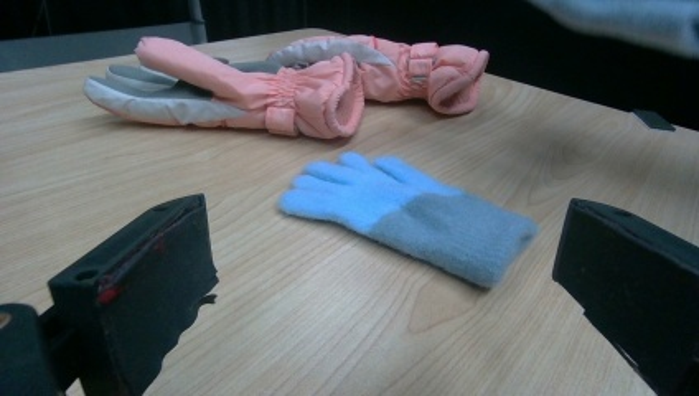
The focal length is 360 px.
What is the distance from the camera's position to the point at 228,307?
0.151 metres

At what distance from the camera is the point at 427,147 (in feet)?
0.912

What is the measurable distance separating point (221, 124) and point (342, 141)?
0.309 feet

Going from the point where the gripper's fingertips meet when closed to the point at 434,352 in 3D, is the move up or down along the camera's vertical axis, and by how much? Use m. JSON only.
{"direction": "down", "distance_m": 0.053}

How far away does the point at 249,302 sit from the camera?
0.504 feet

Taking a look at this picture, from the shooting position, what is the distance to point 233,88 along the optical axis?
256mm

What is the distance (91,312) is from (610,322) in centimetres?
9.8

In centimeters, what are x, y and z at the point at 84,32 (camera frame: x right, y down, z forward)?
(-107.5, -67.5, 144.1)

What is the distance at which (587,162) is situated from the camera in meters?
0.272

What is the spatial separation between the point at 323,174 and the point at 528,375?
14.8 centimetres

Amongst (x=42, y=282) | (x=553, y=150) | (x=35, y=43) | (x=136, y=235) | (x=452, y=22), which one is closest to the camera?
(x=136, y=235)

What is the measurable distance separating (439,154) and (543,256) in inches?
4.38

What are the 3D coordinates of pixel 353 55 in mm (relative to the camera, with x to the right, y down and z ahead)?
(4, -127, 317)

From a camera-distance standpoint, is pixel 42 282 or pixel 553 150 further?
pixel 553 150

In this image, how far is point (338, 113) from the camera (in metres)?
0.266

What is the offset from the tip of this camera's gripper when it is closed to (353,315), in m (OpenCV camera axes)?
(-0.008, 0.042, 0.038)

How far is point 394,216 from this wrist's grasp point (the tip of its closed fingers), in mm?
75

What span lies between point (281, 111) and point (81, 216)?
13.8 cm

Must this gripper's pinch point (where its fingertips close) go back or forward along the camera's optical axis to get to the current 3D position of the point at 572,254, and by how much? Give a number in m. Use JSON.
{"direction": "back", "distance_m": 0.029}

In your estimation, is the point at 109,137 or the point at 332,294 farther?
the point at 109,137

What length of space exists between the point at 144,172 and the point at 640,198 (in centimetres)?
32.6

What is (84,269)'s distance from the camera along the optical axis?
57 mm

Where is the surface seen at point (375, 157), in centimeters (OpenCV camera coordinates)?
(1.8, -3.0, 26.1)

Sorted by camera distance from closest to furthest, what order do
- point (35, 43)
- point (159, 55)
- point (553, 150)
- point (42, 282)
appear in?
point (42, 282) < point (159, 55) < point (553, 150) < point (35, 43)

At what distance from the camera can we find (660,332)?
6.5cm

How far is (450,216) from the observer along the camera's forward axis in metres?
0.185

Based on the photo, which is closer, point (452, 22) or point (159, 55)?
point (159, 55)
